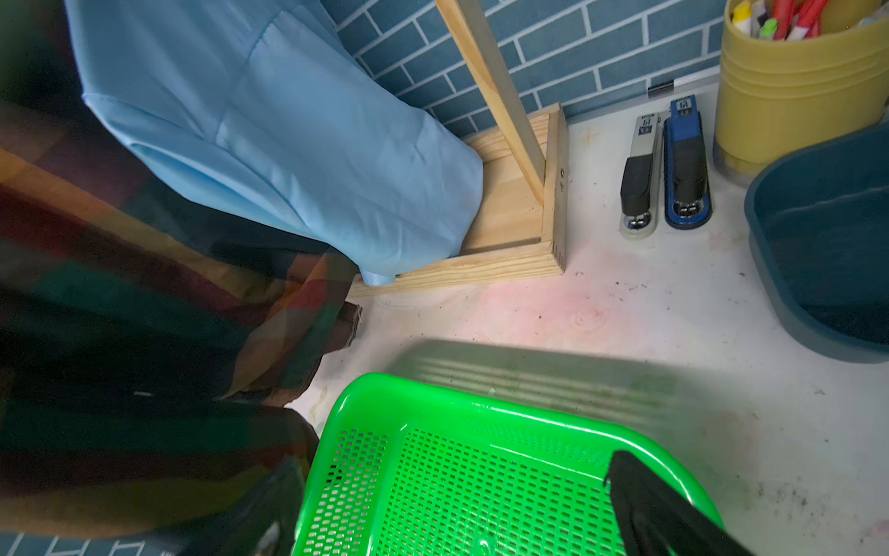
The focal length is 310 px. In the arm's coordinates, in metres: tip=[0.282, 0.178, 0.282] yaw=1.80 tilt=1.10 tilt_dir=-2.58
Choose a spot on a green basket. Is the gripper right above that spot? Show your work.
Green basket: pixel (446, 471)
Spot straight below the gripper: (606, 485)
Error right in the image ≈ -0.175 m
Error up in the image ≈ 0.013 m
Image right, in the arm's axes = (cos(yaw), sin(yaw)) = (cos(1.80), sin(1.80)) = (-0.227, 0.974)
Image up, in the arm's axes = (-sin(yaw), cos(yaw)) = (-0.974, -0.227)
Move = error right * image right + error up * image up = -0.175 * (-0.227, 0.974) + 0.013 * (-0.974, -0.227) = (0.027, -0.173) m
Target = tip + move = (0.282, 0.178) + (0.027, -0.173) = (0.309, 0.005) m
Distance to move = sqrt(0.027^2 + (-0.173)^2) = 0.175 m
Lined up (within 0.02 m)? 0.175 >= 0.02, so no
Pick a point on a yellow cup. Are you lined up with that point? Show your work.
Yellow cup: pixel (801, 91)
Spot straight below the gripper: (606, 485)
Error right in the image ≈ 0.205 m
Error up in the image ≈ 0.232 m
Image right, in the arm's axes = (cos(yaw), sin(yaw)) = (cos(1.80), sin(1.80)) = (-0.227, 0.974)
Image up, in the arm's axes = (-sin(yaw), cos(yaw)) = (-0.974, -0.227)
Move = error right * image right + error up * image up = 0.205 * (-0.227, 0.974) + 0.232 * (-0.974, -0.227) = (-0.273, 0.147) m
Target = tip + move = (0.282, 0.178) + (-0.273, 0.147) = (0.009, 0.325) m
Distance to move = sqrt((-0.273)^2 + 0.147^2) = 0.310 m
Lined up (within 0.02 m)? 0.310 >= 0.02, so no
